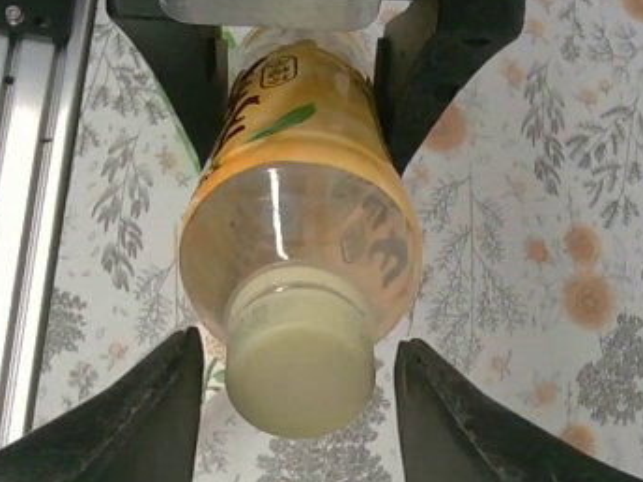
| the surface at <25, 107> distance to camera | 0.491 m |
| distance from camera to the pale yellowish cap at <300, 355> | 0.145 m |
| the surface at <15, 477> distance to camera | 0.076 m |
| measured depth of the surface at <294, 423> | 0.151 m |
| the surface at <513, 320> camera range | 0.533 m |
